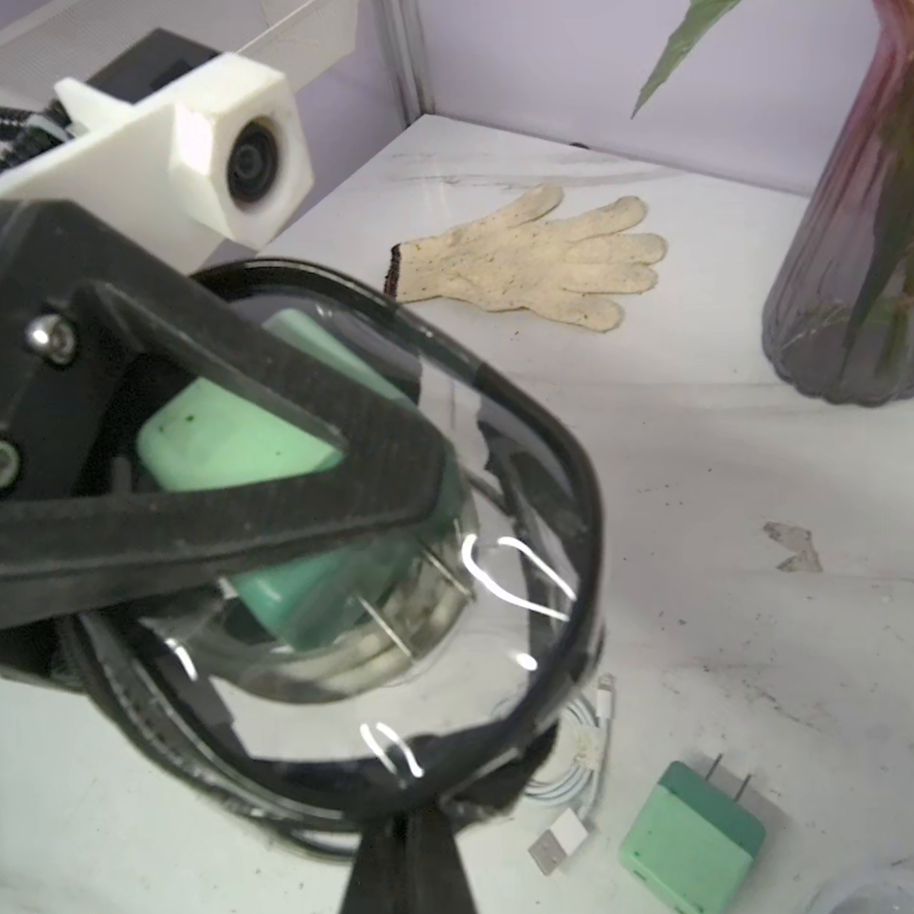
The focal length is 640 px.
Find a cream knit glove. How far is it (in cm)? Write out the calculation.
Location: (508, 262)
Edge pixels: (433, 236), (654, 269)
Apparent size = √((654 − 433)² + (269 − 236)²) = 223 px
Real size ≈ 18.5 cm
Distance = focal length × real size ÷ apparent size = 640 × 18.5 ÷ 223 = 53.1 cm
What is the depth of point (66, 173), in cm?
13.6
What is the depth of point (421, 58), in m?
0.708
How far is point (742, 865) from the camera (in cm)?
25.0
